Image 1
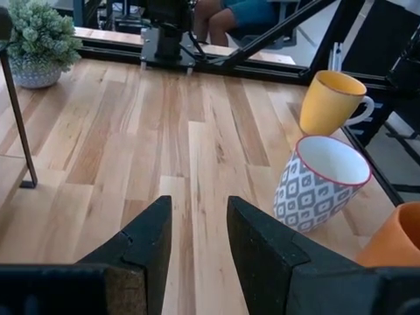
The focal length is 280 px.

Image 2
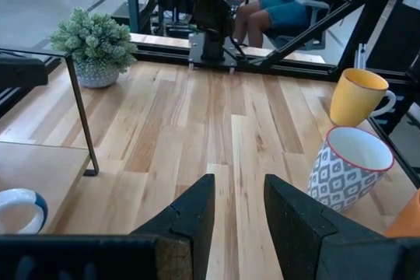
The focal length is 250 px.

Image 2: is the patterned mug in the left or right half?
Right.
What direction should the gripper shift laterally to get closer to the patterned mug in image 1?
Right.
